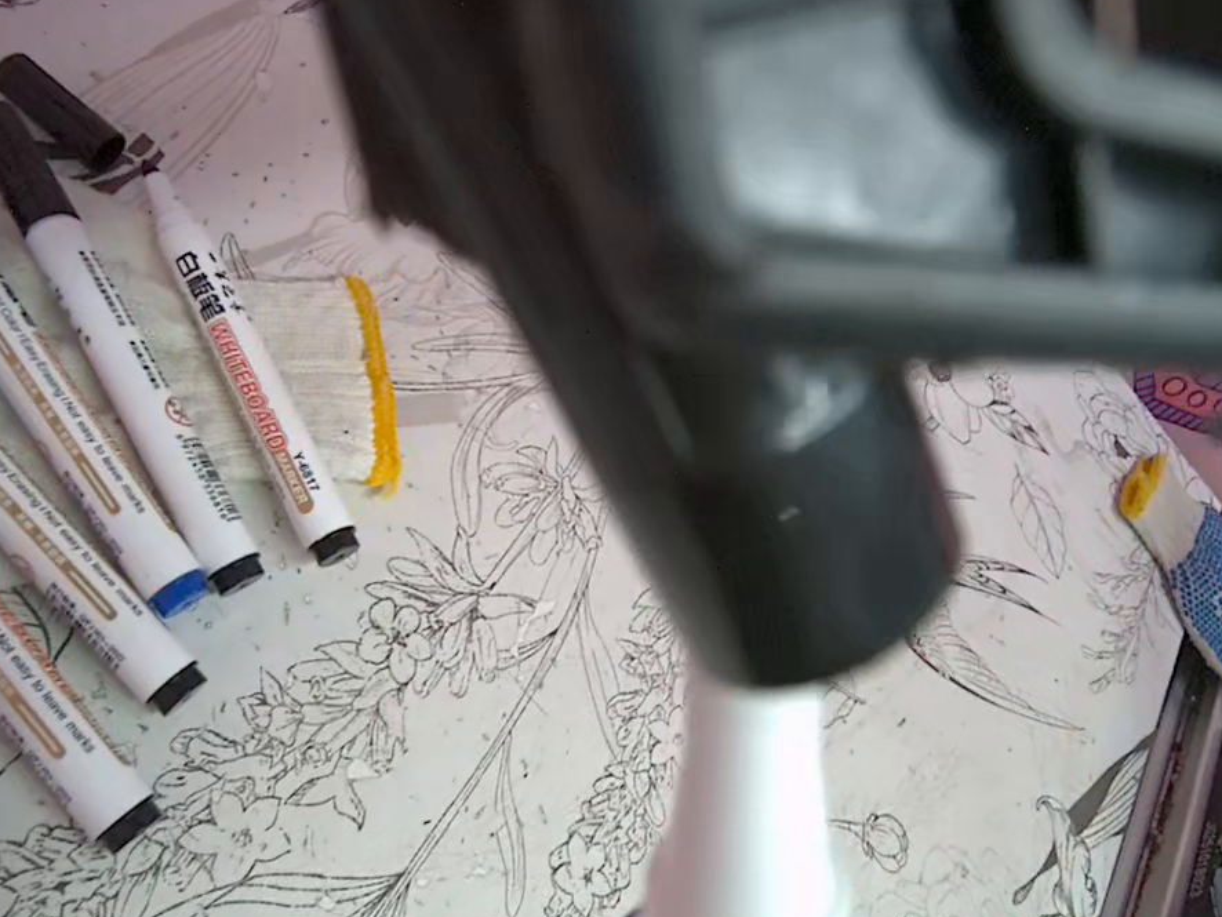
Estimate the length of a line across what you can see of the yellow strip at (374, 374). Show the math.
Actual size: about 6.7 cm
Edges: (366, 283), (385, 493)
Size in pixels = sqrt((385 - 366)^2 + (493 - 283)^2) = 211 px
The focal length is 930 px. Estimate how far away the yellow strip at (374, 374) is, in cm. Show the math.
Distance = focal length * actual size / size in pixels = 930 * 6.7 / 211 = 29.5 cm
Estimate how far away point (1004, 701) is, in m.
0.412
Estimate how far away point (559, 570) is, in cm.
31.4
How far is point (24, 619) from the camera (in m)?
0.225
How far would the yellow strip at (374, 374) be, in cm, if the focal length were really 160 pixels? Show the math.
Distance = focal length * actual size / size in pixels = 160 * 6.7 / 211 = 5.1 cm
